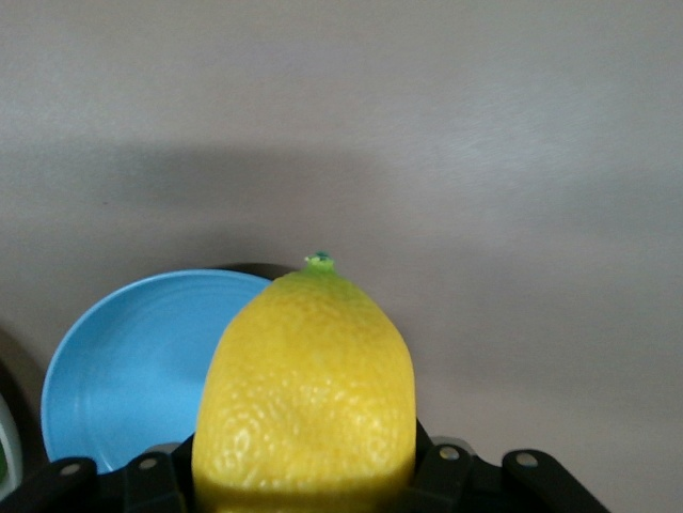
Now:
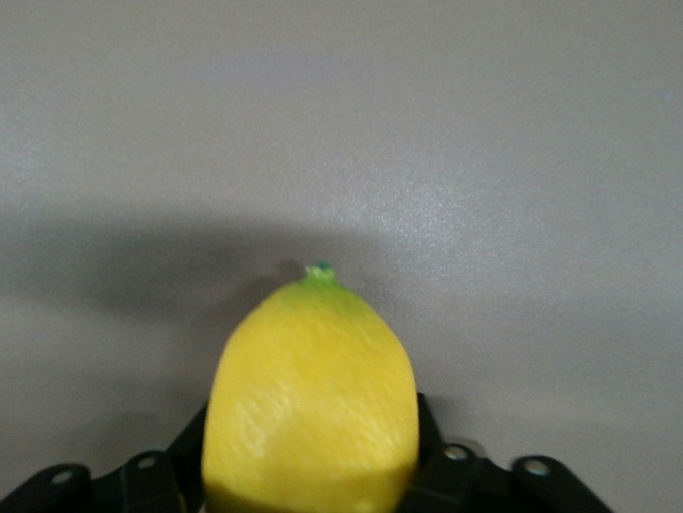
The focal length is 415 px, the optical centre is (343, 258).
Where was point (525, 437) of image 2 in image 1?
out of view
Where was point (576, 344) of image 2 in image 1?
out of view
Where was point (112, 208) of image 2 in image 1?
[601, 300]
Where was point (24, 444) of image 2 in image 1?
[549, 431]
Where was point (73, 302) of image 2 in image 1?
[577, 355]
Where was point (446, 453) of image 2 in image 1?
on the gripper
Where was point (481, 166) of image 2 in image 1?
out of view
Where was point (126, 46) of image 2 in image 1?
[611, 202]
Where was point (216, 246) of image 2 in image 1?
[664, 314]
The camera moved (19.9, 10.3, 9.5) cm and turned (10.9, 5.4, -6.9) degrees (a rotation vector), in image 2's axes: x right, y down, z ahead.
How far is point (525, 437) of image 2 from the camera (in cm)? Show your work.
Same point in image 1: out of view, so can't triangulate
Depth by eye ≈ 15.2 cm
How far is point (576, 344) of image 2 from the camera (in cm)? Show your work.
Same point in image 1: out of view, so can't triangulate
Depth by eye ≈ 15.3 cm
